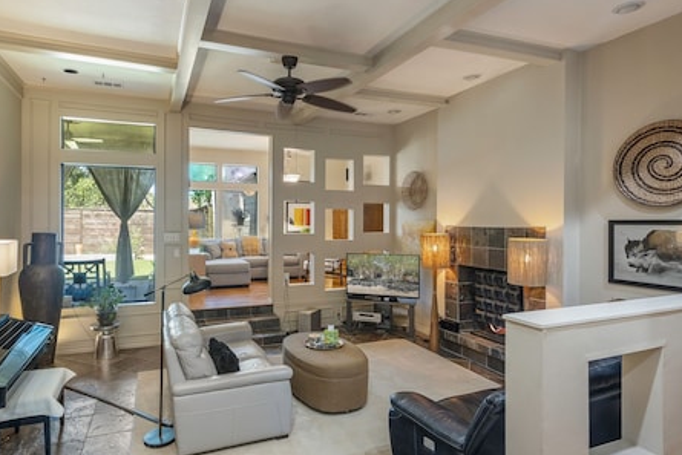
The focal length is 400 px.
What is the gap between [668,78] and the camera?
3472 mm

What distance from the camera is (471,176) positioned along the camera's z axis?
520 centimetres

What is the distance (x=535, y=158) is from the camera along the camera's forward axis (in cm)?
435

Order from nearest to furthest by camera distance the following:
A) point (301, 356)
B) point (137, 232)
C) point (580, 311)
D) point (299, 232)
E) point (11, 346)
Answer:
point (580, 311), point (11, 346), point (301, 356), point (137, 232), point (299, 232)

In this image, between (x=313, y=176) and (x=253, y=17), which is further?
(x=313, y=176)

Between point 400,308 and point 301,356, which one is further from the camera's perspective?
point 400,308

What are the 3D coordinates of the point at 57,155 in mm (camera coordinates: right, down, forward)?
(-3576, -907, 4622)

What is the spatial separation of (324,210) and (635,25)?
4.15 metres

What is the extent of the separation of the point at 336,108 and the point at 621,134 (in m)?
2.59

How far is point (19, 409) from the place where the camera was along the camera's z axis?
240 cm

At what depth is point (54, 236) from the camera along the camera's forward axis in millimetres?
4165

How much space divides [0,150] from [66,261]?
167cm

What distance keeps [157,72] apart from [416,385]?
4.31 m

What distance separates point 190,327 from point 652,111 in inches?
168

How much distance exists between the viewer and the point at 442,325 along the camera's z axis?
546 cm

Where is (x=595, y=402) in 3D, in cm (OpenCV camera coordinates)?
(137, 95, 234)

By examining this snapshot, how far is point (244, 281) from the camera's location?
7.78m

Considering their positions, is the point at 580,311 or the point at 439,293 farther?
the point at 439,293

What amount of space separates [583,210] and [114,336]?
5532 millimetres

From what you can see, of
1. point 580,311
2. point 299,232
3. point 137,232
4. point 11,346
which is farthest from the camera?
point 299,232

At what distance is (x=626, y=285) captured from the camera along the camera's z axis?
12.5 ft

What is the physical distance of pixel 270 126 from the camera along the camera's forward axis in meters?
5.81

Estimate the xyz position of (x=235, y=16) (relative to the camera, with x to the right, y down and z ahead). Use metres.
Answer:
(-0.84, -1.66, 3.00)
